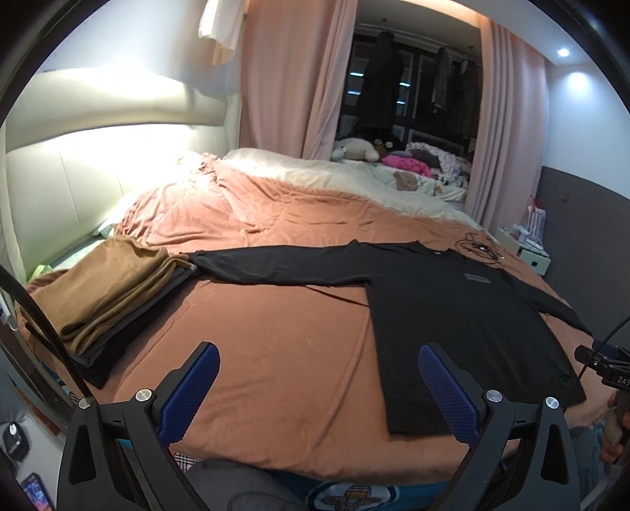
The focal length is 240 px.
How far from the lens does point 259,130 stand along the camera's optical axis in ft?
4.76

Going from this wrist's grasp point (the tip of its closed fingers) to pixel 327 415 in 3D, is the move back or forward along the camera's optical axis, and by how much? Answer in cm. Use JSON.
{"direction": "forward", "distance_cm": 12.5}

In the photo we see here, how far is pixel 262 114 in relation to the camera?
4.623 ft

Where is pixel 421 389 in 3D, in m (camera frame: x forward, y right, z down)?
(0.286, 0.147, 0.165)

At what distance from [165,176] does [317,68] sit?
1255 mm

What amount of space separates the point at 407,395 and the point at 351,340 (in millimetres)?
132

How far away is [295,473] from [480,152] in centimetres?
197.5

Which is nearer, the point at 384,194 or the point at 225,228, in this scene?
the point at 225,228

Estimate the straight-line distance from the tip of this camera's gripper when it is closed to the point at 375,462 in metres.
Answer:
0.20

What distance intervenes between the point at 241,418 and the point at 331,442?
0.11m

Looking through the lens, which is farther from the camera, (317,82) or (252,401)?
(317,82)

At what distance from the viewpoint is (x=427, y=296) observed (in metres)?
0.51

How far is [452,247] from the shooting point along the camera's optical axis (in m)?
0.86

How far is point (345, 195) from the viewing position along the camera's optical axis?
3.450ft

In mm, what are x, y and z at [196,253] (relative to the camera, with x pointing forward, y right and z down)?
(534, -289, -44)

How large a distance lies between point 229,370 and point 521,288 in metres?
0.89

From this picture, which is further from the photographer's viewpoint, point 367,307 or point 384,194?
point 384,194

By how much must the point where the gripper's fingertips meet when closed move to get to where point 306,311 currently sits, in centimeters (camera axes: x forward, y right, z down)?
(30.3, -1.8, 3.6)

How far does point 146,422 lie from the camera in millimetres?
50

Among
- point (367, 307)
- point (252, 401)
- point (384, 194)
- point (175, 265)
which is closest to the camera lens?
point (252, 401)

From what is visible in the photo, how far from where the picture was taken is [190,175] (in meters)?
0.80

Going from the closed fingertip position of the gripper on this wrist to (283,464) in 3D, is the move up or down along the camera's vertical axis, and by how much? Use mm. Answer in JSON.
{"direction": "down", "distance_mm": 171}

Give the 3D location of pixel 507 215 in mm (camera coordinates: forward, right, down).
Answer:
(1454, 1531, -453)

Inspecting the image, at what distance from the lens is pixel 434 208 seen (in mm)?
1142

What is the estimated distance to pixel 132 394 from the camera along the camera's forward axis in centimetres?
21.4

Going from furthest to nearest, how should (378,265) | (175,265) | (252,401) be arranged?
(378,265), (175,265), (252,401)

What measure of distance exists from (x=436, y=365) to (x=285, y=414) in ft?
0.75
